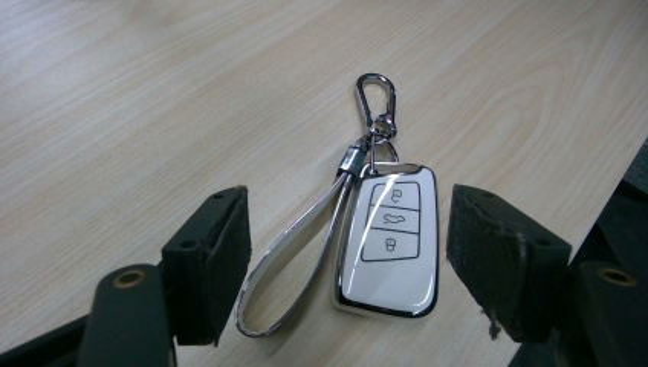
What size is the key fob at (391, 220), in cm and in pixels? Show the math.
True span ≈ 6.3 cm
Edge pixels: (383, 311), (397, 164)
Span in pixels = sqrt((397 - 383)^2 + (311 - 164)^2) = 148 px
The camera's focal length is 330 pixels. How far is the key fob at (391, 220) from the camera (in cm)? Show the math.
Depth = focal length * true span / span in pixels = 330 * 6.3 / 148 = 14.0 cm
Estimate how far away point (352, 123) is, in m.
0.174
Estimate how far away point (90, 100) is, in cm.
16.5
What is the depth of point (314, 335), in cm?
12.8
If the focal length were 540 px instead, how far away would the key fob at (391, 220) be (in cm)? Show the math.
Depth = focal length * true span / span in pixels = 540 * 6.3 / 148 = 23.0 cm
